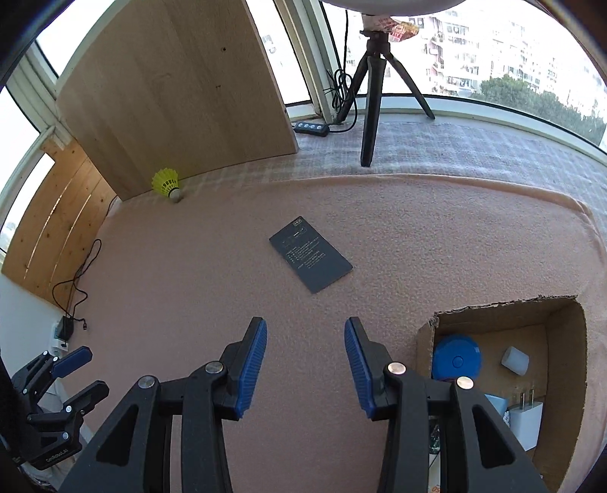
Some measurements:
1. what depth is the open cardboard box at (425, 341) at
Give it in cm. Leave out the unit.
14.6
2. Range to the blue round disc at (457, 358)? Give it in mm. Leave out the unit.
151
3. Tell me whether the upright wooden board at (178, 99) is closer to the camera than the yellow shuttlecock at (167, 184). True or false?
true
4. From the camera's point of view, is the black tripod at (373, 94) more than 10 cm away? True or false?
true
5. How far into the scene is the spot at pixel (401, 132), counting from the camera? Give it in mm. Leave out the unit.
316
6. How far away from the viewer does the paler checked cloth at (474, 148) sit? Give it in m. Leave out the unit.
0.264
